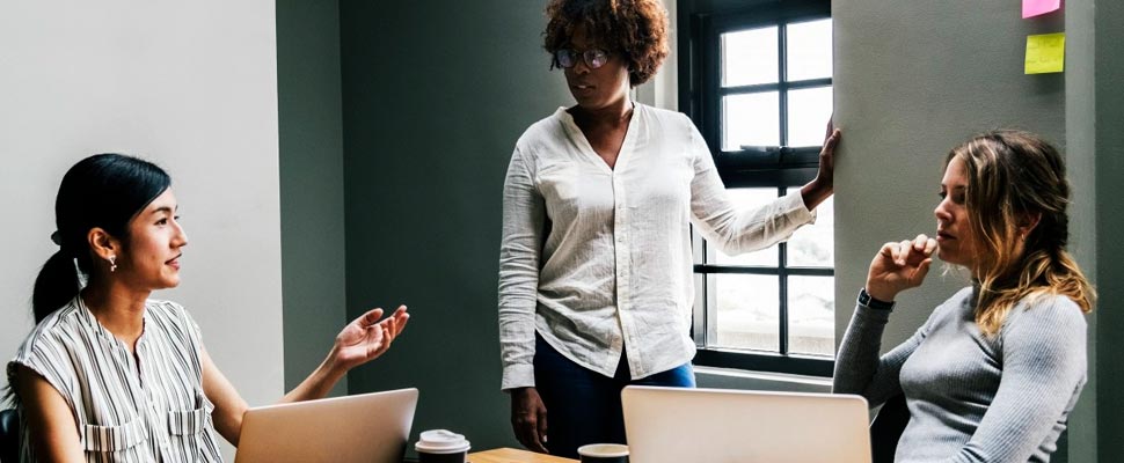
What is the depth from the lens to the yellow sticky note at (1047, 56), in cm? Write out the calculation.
Edges: (1044, 33), (1044, 74)
Real size across the line of sight ≈ 8.2 cm
Apparent size = 74 − 33 = 41 px
Focal length ≈ 980 px
Distance = focal length × real size / apparent size = 980 × 8.2 / 41 = 196.0 cm
